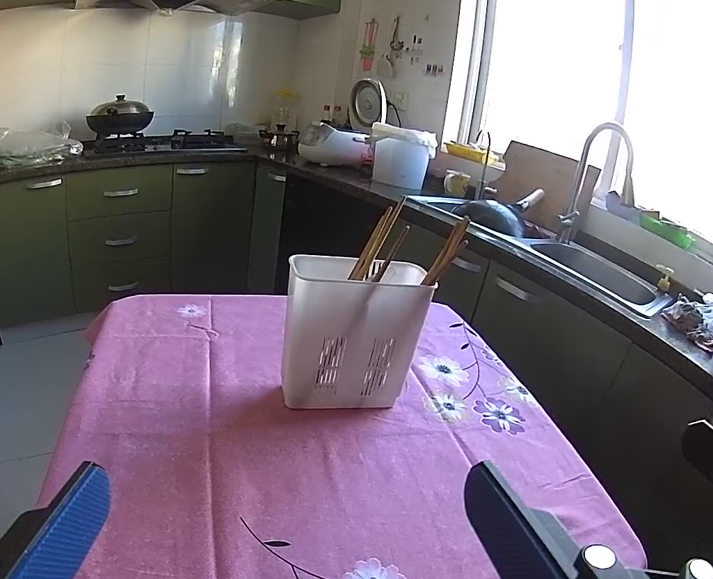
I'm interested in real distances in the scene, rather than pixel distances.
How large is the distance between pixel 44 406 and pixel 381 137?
157.8cm

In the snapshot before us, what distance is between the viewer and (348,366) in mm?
443

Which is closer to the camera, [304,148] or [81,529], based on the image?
[81,529]

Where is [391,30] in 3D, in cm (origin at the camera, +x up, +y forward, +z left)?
(130.5, 186.6, -22.4)

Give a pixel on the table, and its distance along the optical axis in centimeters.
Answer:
[220, 448], 37.6 centimeters

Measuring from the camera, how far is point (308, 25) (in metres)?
2.229

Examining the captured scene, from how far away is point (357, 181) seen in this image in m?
1.493

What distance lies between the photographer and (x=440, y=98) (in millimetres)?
1746

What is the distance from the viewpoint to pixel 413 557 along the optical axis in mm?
305

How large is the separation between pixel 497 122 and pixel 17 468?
7.379ft

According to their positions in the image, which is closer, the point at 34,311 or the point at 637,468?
the point at 637,468

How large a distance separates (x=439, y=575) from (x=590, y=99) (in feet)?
5.455

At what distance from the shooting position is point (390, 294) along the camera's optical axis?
1.359 ft

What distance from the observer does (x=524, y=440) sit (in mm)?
476

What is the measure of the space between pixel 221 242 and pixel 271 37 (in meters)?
1.337

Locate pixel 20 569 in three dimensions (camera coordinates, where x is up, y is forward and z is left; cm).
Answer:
(-4.9, 4.6, 5.9)

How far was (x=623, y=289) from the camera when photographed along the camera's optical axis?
1.105 metres
